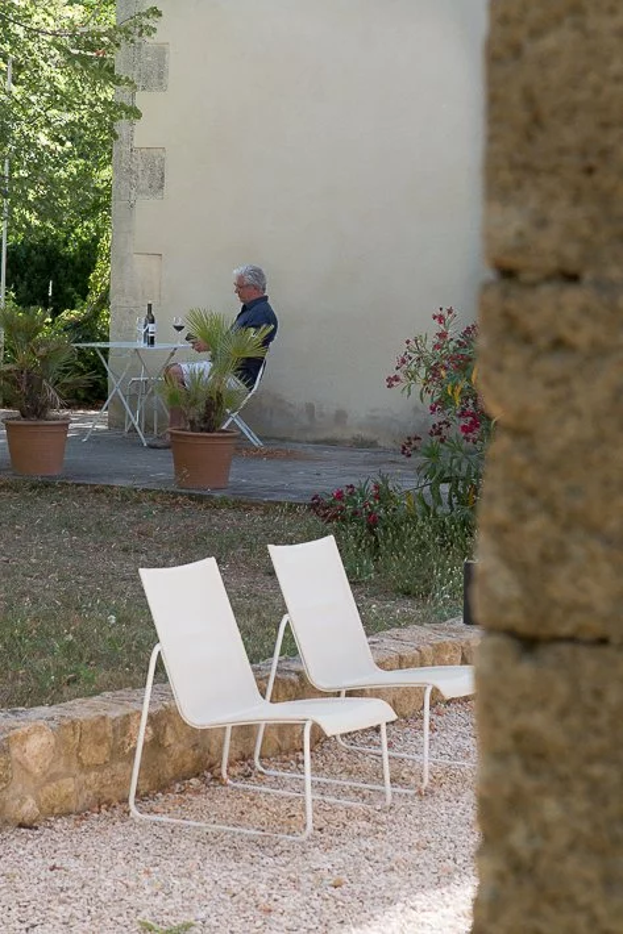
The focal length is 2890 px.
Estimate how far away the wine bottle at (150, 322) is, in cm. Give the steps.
Edges: (149, 302), (148, 346)
Real size ≈ 35.4 cm
Apparent size = √((149 - 148)² + (346 - 302)²) = 44 px
Distance from the camera = focal length · real size / apparent size = 2890 · 35.4 / 44 = 2325.1 cm
